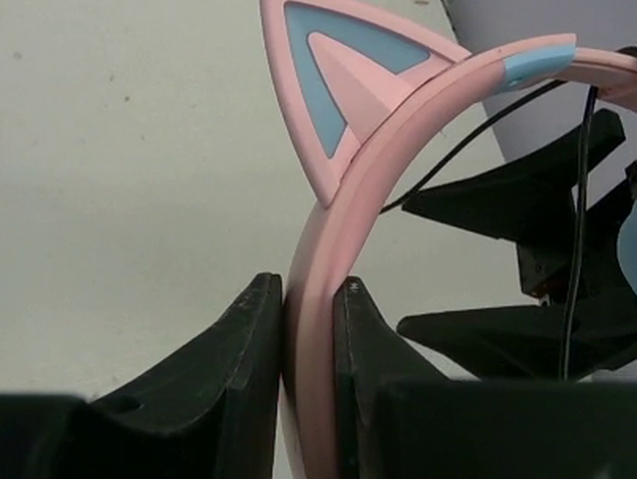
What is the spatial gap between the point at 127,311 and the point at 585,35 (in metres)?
0.69

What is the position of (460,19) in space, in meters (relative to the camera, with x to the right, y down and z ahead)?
(0.235, -0.363, 1.006)

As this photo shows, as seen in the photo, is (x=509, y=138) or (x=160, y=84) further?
(x=509, y=138)

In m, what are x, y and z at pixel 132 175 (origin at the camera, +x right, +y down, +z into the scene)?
(-0.183, -0.063, 0.610)

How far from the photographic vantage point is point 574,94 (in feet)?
2.77

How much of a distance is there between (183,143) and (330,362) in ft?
1.82

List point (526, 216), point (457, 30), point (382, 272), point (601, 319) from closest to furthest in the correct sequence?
1. point (601, 319)
2. point (526, 216)
3. point (382, 272)
4. point (457, 30)

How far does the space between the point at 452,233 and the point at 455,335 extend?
51.1cm

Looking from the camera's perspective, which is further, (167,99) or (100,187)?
(167,99)

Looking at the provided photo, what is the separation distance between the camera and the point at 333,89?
0.453 ft

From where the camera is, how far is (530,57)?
0.15 metres

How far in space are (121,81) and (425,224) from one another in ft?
1.29

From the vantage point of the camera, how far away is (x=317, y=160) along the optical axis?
0.13 m

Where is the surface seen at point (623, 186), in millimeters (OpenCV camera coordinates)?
(159, -28, 318)

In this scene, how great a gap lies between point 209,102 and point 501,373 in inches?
19.17

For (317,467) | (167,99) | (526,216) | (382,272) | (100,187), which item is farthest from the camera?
(382,272)

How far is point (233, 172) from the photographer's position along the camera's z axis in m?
0.67

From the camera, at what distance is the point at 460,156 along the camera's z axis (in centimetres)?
85.7

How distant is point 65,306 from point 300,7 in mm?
462

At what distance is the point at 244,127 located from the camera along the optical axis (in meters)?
0.70

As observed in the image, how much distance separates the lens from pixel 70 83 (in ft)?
2.02

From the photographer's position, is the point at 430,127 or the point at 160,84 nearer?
the point at 430,127

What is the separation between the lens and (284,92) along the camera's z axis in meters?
0.14
